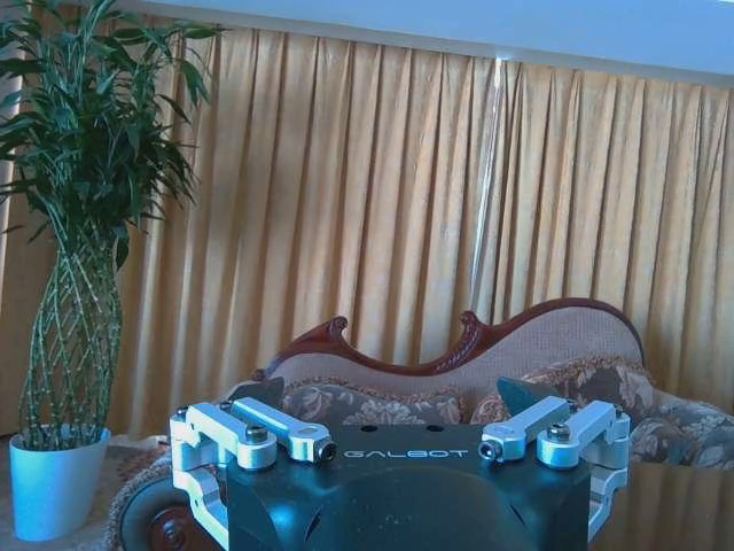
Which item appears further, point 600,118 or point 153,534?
point 600,118

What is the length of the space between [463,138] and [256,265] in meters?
1.335

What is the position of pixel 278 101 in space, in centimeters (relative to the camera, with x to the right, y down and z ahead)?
(-48.9, -97.4, 244.2)

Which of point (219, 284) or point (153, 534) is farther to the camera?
point (219, 284)

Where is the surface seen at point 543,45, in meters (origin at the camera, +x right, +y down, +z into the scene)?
(0.848, -1.145, 2.176)

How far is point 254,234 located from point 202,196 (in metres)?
0.341

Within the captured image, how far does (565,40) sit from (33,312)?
299.2cm

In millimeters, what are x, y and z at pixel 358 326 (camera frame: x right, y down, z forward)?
(-55, 248, 2483)

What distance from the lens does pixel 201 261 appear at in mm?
2434

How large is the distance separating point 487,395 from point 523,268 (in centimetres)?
101.6

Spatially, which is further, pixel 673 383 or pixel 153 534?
pixel 673 383

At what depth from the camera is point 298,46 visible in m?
2.440

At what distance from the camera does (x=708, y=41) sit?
2001mm

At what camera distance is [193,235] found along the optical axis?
243.1cm

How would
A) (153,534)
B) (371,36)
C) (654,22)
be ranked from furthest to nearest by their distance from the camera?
(371,36) > (654,22) > (153,534)

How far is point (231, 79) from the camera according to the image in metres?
2.426

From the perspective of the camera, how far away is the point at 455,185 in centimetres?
247.4

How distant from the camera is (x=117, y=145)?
66.39 inches

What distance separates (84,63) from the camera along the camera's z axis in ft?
5.540

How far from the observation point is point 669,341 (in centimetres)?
255.7

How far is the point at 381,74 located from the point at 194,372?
191.7cm

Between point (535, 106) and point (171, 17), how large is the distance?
2.012 meters

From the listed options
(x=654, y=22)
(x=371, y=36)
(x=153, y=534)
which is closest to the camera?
(x=153, y=534)
